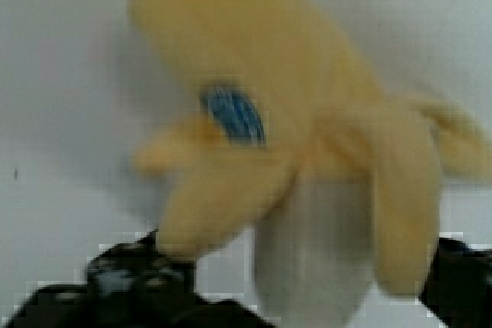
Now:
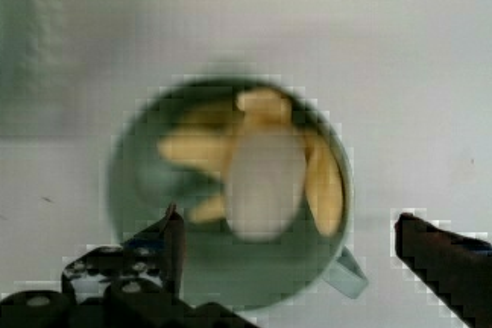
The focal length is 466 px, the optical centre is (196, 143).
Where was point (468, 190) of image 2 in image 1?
out of view
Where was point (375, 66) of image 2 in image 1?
out of view
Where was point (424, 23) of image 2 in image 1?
out of view
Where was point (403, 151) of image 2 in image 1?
out of view
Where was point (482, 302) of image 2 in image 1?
on the gripper
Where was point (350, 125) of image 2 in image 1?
out of view
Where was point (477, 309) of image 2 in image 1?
on the gripper
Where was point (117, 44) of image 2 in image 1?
out of view
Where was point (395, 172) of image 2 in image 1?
out of view
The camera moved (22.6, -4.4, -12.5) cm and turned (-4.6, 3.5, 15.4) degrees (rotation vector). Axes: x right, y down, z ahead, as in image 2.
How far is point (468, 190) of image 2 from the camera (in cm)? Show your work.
Same point in image 1: out of view, so can't triangulate
Depth ≈ 30.2 cm
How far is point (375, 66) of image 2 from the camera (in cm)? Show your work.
Same point in image 1: out of view, so can't triangulate
Depth ≈ 31.2 cm
